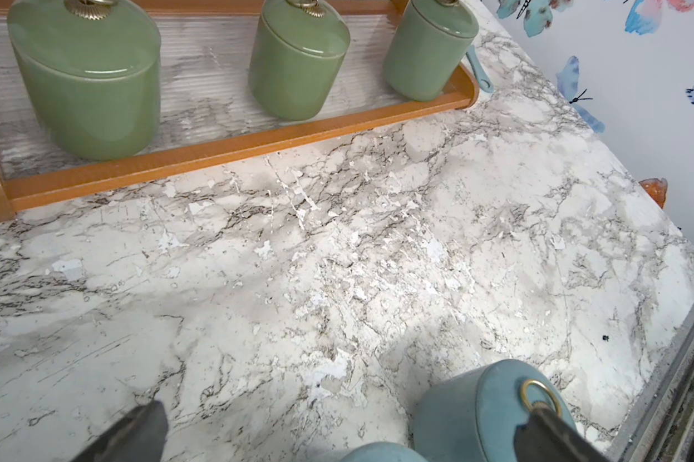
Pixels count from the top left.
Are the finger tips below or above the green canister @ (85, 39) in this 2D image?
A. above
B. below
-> B
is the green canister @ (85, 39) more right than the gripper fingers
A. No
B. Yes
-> A
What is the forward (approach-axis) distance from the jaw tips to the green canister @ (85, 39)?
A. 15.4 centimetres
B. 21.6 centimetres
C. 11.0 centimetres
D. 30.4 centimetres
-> A
